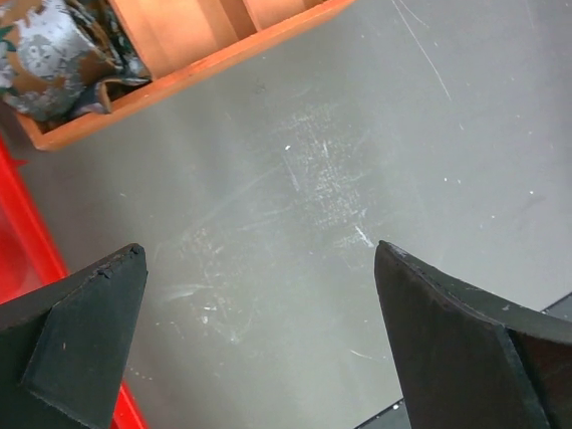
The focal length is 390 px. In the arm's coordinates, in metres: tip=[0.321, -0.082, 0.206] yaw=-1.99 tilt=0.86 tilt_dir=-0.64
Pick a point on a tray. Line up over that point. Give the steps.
Tray: at (212, 42)
Spot straight below the gripper: (207, 216)
Gap right in the image ≈ 0.004 m
Gap up in the image ≈ 0.143 m
Image right, in the arm's axes = (cos(yaw), sin(yaw)) = (cos(-1.99), sin(-1.99)) = (-0.407, -0.913)
Image up, in the arm's axes = (-sin(yaw), cos(yaw)) = (0.913, -0.407)
Move = gap right × image right + gap up × image up = 0.004 × (-0.407, -0.913) + 0.143 × (0.913, -0.407) = (0.129, -0.062) m
New position = tip + move = (0.321, -0.082) + (0.129, -0.062) = (0.450, -0.144) m
Length of the move = √(0.129² + (-0.062)²) = 0.143 m
Lined up to begin with (within 0.02 m)? 0.143 ≥ 0.02, so no
